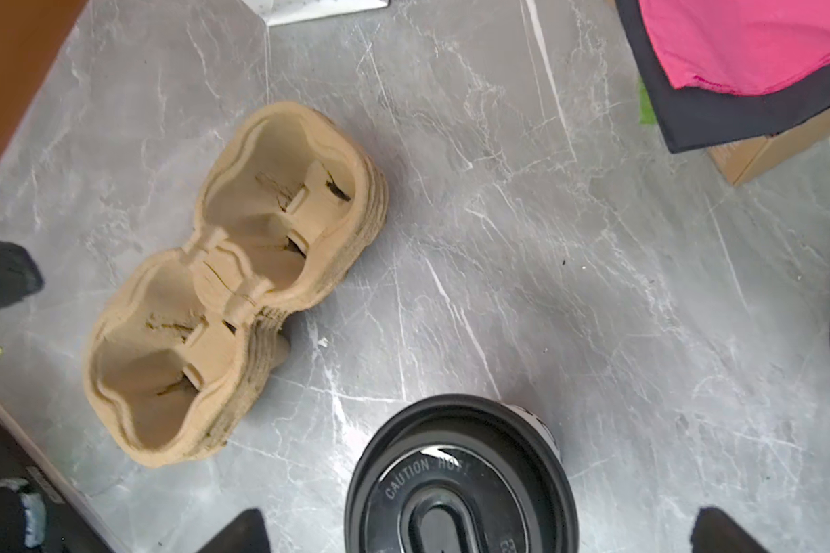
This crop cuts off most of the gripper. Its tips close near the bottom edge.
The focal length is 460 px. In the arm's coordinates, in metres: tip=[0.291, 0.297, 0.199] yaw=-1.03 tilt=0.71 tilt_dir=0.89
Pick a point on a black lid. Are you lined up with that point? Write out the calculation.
Black lid: pixel (464, 539)
Going straight down, the gripper lands at: (530, 464)
Gap right in the image ≈ -0.021 m
Gap up in the image ≈ -0.022 m
Image right, in the arm's axes = (cos(yaw), sin(yaw)) = (cos(-1.03), sin(-1.03)) = (0.515, -0.857)
Image up, in the arm's axes = (-sin(yaw), cos(yaw)) = (0.857, 0.515)
Move = gap right * image right + gap up * image up = -0.021 * (0.515, -0.857) + (-0.022) * (0.857, 0.515) = (-0.030, 0.007) m
New position = tip + move = (0.291, 0.297) + (-0.030, 0.007) = (0.261, 0.304) m
Length of the move = sqrt((-0.030)^2 + 0.007^2) = 0.031 m
Lined up (within 0.02 m)? 0.031 >= 0.02, so no
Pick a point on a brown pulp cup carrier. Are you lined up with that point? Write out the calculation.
Brown pulp cup carrier: pixel (237, 292)
Going straight down, the gripper lands at: (530, 464)
Gap right in the image ≈ -0.177 m
Gap up in the image ≈ 0.072 m
Image right, in the arm's axes = (cos(yaw), sin(yaw)) = (cos(-1.03), sin(-1.03)) = (0.515, -0.857)
Image up, in the arm's axes = (-sin(yaw), cos(yaw)) = (0.857, 0.515)
Move = gap right * image right + gap up * image up = -0.177 * (0.515, -0.857) + 0.072 * (0.857, 0.515) = (-0.029, 0.189) m
New position = tip + move = (0.291, 0.297) + (-0.029, 0.189) = (0.262, 0.486) m
Length of the move = sqrt((-0.029)^2 + 0.189^2) = 0.191 m
Lined up (within 0.02 m)? 0.191 >= 0.02, so no
